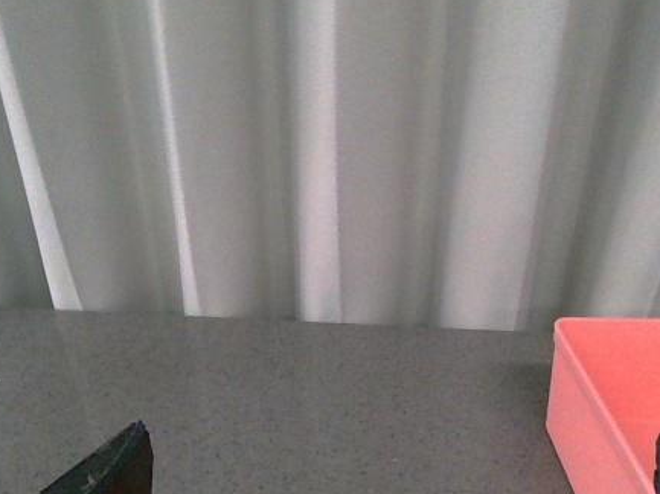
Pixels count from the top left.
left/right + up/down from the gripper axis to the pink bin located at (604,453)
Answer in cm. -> Right by 16.5 cm; down by 21.7 cm
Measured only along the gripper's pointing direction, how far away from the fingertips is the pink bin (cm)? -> 22.4 cm
